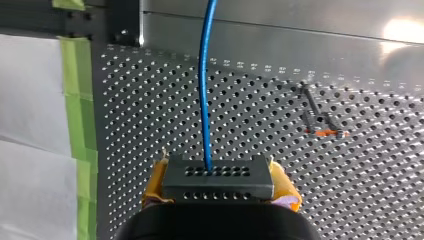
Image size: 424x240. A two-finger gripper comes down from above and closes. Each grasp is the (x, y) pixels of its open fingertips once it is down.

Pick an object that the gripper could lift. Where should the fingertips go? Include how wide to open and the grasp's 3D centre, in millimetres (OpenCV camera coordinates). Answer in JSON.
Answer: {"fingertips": [[316, 147], [326, 101]], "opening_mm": 50, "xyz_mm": [111, -3, 308]}

